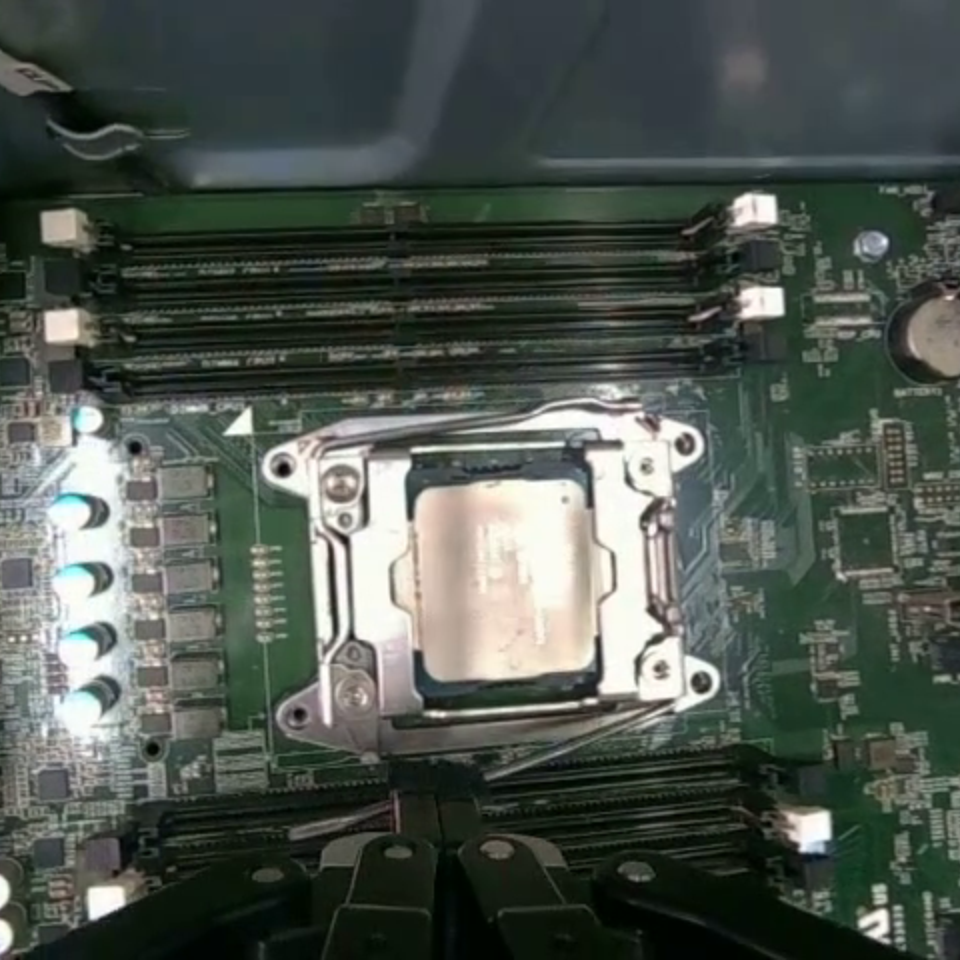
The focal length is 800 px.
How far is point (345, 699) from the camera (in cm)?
17.6
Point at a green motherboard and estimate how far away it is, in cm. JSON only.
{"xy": [907, 581], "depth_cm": 19.5}
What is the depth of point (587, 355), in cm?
18.6
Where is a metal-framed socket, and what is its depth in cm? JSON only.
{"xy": [329, 603], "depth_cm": 17.6}
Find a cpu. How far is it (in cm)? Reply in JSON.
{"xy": [505, 581], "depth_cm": 17.6}
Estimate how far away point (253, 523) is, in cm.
17.9
